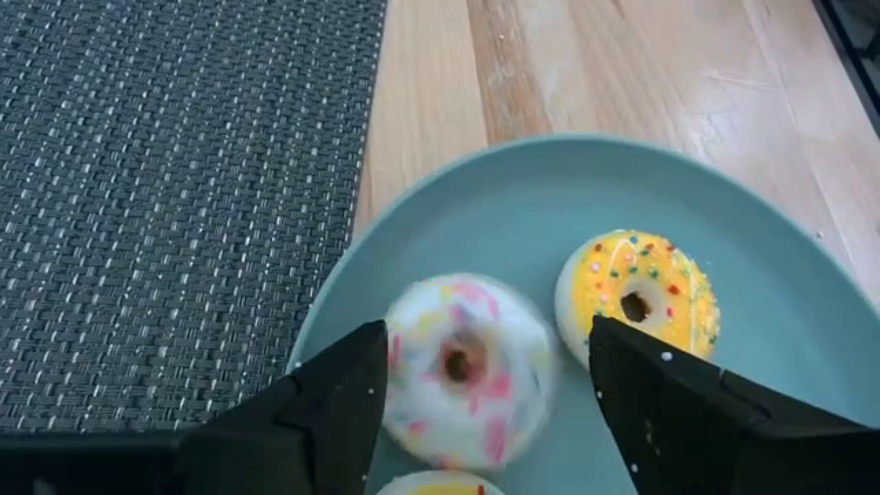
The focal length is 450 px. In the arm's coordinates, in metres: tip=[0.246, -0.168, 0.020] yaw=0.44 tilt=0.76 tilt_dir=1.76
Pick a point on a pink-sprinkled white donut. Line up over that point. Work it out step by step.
Pink-sprinkled white donut: pixel (468, 365)
Going straight down, the gripper lands at: (480, 333)
Offset right in the image ≈ -0.002 m
Offset up in the image ≈ -0.007 m
Image right, in the arm's axes = (cos(yaw), sin(yaw)) = (cos(0.44), sin(0.44)) = (0.905, 0.426)
Image up, in the arm's axes = (-sin(yaw), cos(yaw)) = (-0.426, 0.905)
Move = offset right × image right + offset up × image up = -0.002 × (0.905, 0.426) + (-0.007) × (-0.426, 0.905) = (0.001, -0.007) m
Goal = tip + move = (0.246, -0.168) + (0.001, -0.007) = (0.247, -0.175) m
Length of the move = √(0.001² + (-0.007)²) = 0.007 m
Lined up before moving (within 0.02 m)? 0.007 < 0.02, so yes
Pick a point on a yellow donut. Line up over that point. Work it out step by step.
Yellow donut: pixel (637, 292)
Going straight down, the gripper lands at: (480, 333)
Offset right in the image ≈ 0.050 m
Offset up in the image ≈ 0.015 m
Image right, in the arm's axes = (cos(yaw), sin(yaw)) = (cos(0.44), sin(0.44)) = (0.905, 0.426)
Image up, in the arm's axes = (-sin(yaw), cos(yaw)) = (-0.426, 0.905)
Move = offset right × image right + offset up × image up = 0.050 × (0.905, 0.426) + 0.015 × (-0.426, 0.905) = (0.039, 0.035) m
Goal = tip + move = (0.246, -0.168) + (0.039, 0.035) = (0.285, -0.133) m
Length of the move = √(0.039² + 0.035²) = 0.052 m
Lined up before moving (within 0.02 m)? 0.052 ≥ 0.02, so no
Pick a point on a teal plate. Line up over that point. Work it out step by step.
Teal plate: pixel (770, 219)
Going straight down, the gripper lands at: (480, 333)
Offset right in the image ≈ 0.110 m
Offset up in the image ≈ 0.046 m
Image right, in the arm's axes = (cos(yaw), sin(yaw)) = (cos(0.44), sin(0.44)) = (0.905, 0.426)
Image up, in the arm's axes = (-sin(yaw), cos(yaw)) = (-0.426, 0.905)
Move = offset right × image right + offset up × image up = 0.110 × (0.905, 0.426) + 0.046 × (-0.426, 0.905) = (0.080, 0.088) m
Goal = tip + move = (0.246, -0.168) + (0.080, 0.088) = (0.326, -0.080) m
Length of the move = √(0.080² + 0.088²) = 0.119 m
Lined up before moving (within 0.02 m)? 0.119 ≥ 0.02, so no
